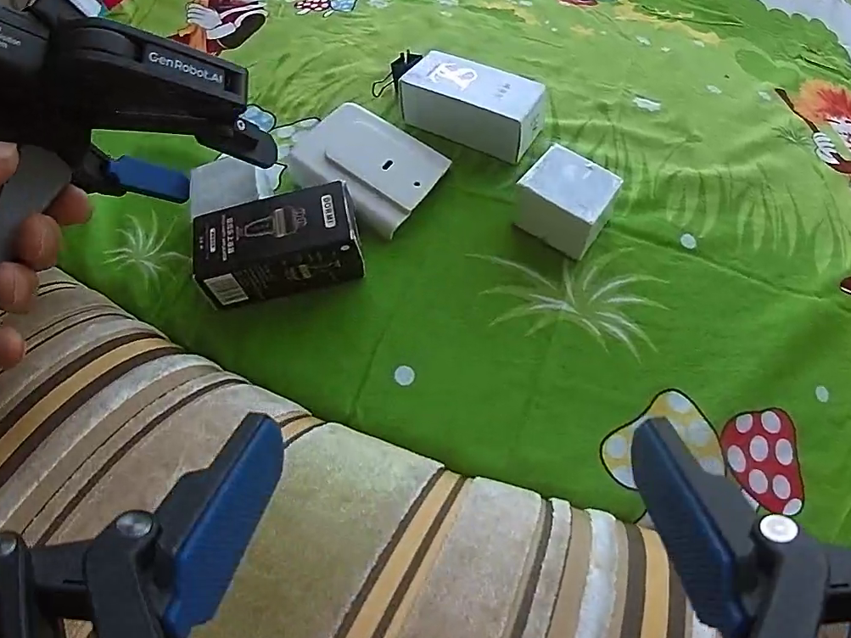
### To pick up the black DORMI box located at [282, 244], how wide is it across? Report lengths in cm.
around 5.0 centimetres

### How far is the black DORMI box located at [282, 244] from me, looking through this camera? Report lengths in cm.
around 23.8 centimetres

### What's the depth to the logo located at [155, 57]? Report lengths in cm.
around 15.1 centimetres

